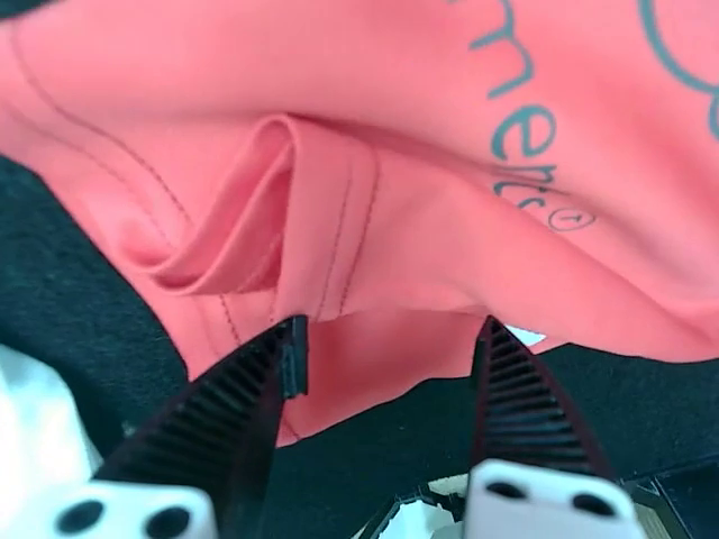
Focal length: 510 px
**Need the closer of the point at (72, 332) and the point at (175, 167) to the camera.
[a] the point at (72, 332)
[b] the point at (175, 167)**
[b]

**The point at (161, 448) is it farther from camera than the point at (72, 370)?
[a] Yes
[b] No**
[b]

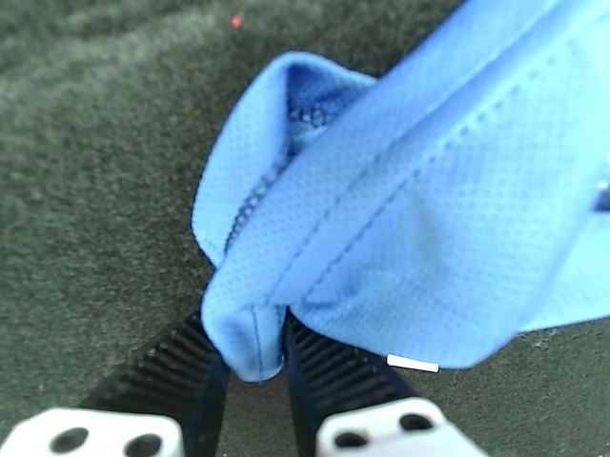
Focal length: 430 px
**Need the closer of the point at (135, 80) and the point at (139, 326) to the camera.
[a] the point at (135, 80)
[b] the point at (139, 326)**
[a]

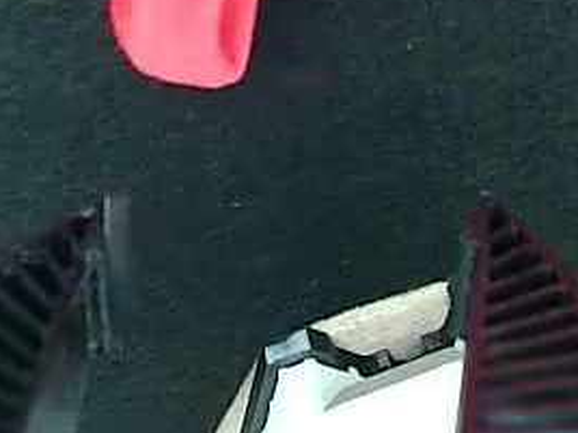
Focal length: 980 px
**Need the closer of the point at (162, 423) and the point at (268, 46) to the camera.
[a] the point at (162, 423)
[b] the point at (268, 46)**
[b]

